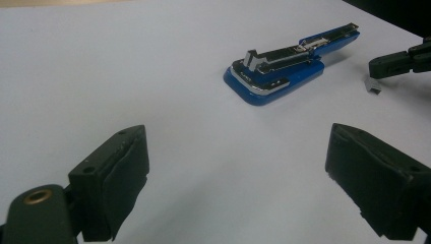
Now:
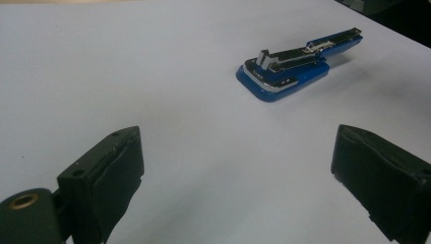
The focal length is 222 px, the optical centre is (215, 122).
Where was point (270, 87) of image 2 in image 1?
[260, 90]
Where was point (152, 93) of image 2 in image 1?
[133, 100]
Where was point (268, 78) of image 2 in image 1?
[257, 80]
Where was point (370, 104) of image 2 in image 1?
[368, 103]
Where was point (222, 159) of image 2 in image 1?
[205, 170]
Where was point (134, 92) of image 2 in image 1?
[113, 100]
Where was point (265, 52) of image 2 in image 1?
[253, 52]
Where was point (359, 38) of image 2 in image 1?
[356, 33]
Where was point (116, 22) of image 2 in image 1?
[98, 26]
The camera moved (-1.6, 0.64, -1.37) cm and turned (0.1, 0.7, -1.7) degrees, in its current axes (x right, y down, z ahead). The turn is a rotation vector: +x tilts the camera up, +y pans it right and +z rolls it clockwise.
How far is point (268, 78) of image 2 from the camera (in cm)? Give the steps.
In image 1: (257, 80)
Lens distortion: small
Without the rotation = (257, 80) rotated by (-0.1, -0.7, 1.7) degrees = (255, 82)
Disparity in x = 255 - 268 = -13 px
Pixels from centre = 255 - 215 = 40 px
Depth = (focal length * move right - pixels from centre * move ahead) / disparity = (222 * (-1.6) - 40 * (-1.37)) / (-13) = (-355.2 - (-54.8)) / (-13) = -300.4 / (-13) = 23.1 cm
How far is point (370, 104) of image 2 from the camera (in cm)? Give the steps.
In image 1: (368, 103)
Lens distortion: small
Without the rotation = (368, 103) rotated by (-0.1, -0.7, 1.7) degrees = (364, 108)
Disparity in x = 364 - 370 = -6 px, too small to triangulate
Estimated depth ~ 27.4 cm
